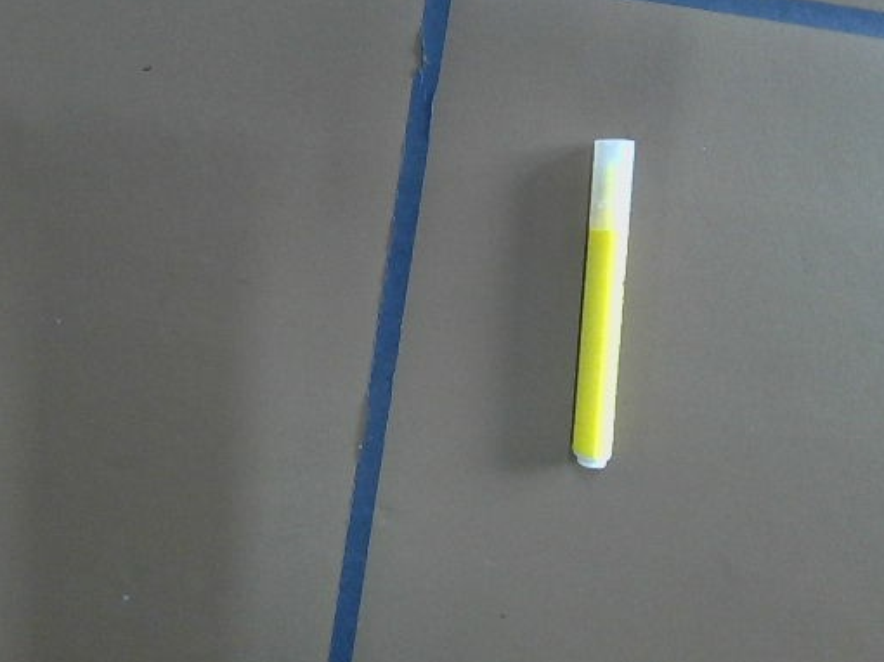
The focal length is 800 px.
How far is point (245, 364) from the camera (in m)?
0.330
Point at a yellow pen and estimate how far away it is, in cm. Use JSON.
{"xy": [602, 302], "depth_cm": 32.3}
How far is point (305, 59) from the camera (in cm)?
31.8
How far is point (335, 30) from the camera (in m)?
0.317
